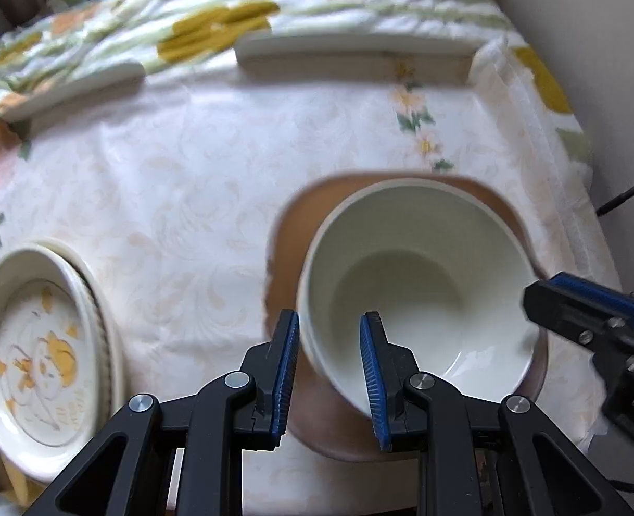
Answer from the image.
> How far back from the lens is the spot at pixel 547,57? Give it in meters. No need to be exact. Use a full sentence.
The spot at pixel 547,57 has a depth from the camera of 0.70m.
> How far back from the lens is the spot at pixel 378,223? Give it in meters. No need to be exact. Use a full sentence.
The spot at pixel 378,223 has a depth from the camera of 0.15m.
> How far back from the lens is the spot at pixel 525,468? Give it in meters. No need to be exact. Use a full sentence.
The spot at pixel 525,468 has a depth from the camera of 0.05m.
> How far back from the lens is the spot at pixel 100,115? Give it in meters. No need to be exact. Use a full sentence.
The spot at pixel 100,115 has a depth from the camera of 0.28m.
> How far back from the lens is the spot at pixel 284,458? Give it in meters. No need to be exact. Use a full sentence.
The spot at pixel 284,458 has a depth from the camera of 0.19m.
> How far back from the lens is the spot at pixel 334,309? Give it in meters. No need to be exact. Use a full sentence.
The spot at pixel 334,309 has a depth from the camera of 0.15m.
